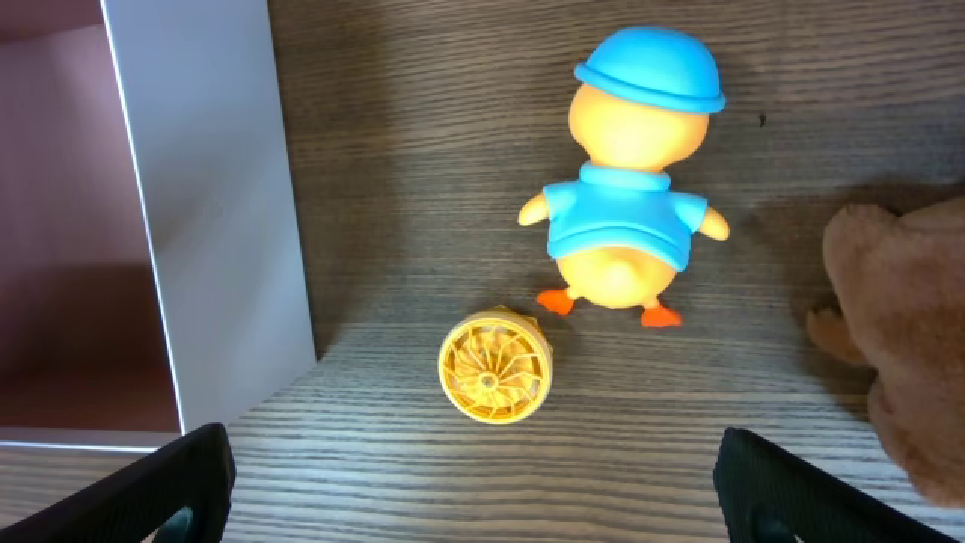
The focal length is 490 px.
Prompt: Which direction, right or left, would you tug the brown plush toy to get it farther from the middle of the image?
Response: right

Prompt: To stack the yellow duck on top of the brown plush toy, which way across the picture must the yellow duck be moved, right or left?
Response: right

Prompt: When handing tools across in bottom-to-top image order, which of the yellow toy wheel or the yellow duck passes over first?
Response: the yellow toy wheel

